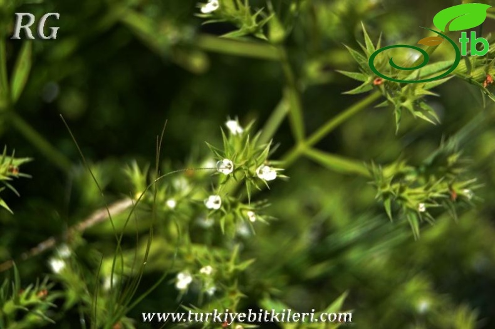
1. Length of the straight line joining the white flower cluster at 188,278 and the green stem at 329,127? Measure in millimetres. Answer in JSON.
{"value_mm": 39}
